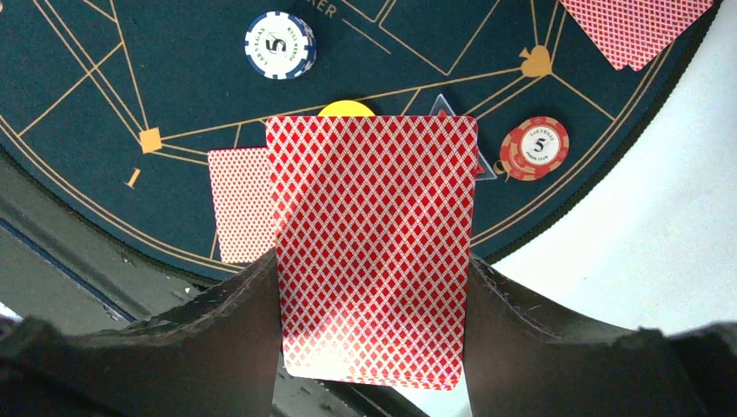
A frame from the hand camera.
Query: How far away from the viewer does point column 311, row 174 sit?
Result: Estimated at 11.7 centimetres.
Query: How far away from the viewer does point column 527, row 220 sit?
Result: Estimated at 28.2 centimetres.
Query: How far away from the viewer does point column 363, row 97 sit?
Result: Estimated at 27.0 centimetres.
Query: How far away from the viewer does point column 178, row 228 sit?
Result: Estimated at 29.1 centimetres.
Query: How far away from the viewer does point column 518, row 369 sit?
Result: Estimated at 7.7 centimetres.
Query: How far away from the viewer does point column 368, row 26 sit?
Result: Estimated at 26.1 centimetres.
